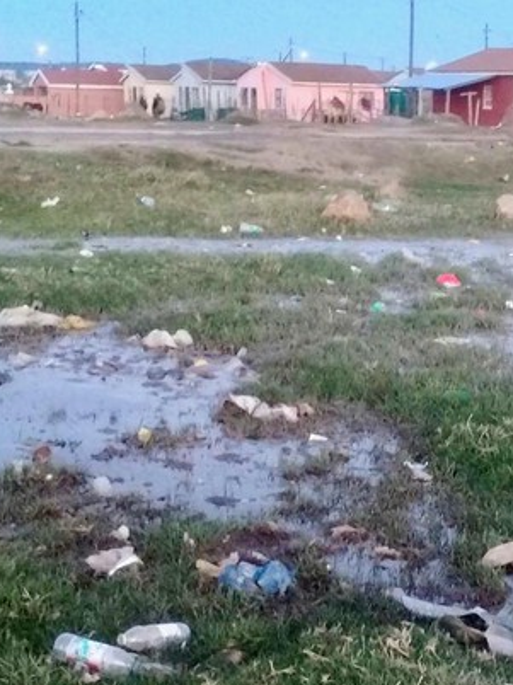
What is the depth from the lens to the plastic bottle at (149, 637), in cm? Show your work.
Edges: (116, 641), (191, 634)
Real size across the view ≈ 26.3 cm
Size in the image = √((191 - 116)² + (641 - 634)²) = 75 px
Focal length ≈ 1200 px
Depth = focal length · real size / size in the image = 1200 · 26.3 / 75 = 420.8 cm
